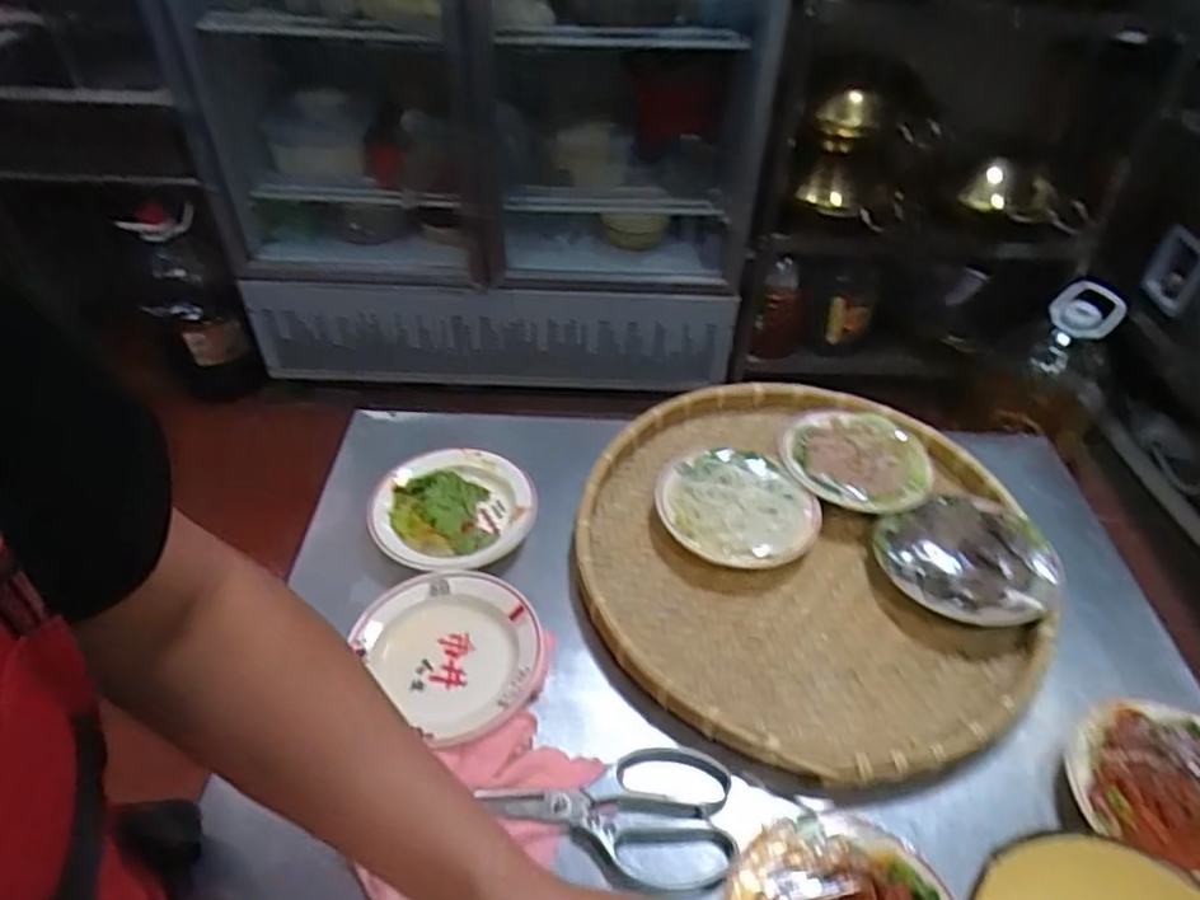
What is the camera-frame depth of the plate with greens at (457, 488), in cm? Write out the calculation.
Edge pixels: (366, 511), (537, 511)
True size across the view ≈ 15.9 cm
Size in the image = 537 − 366 = 171 px
Focal length ≈ 740 px
Depth = focal length × true size / size in the image = 740 × 15.9 / 171 = 68.8 cm
